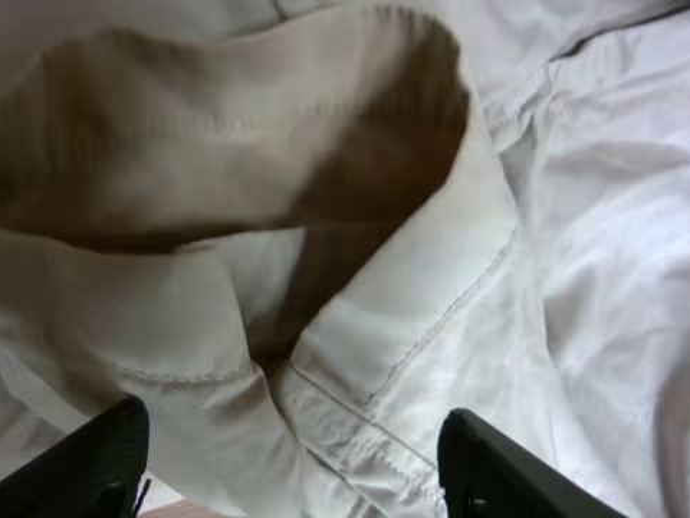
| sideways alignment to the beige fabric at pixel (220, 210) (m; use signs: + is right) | -0.025 |
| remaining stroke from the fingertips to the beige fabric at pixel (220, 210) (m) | 0.074 |
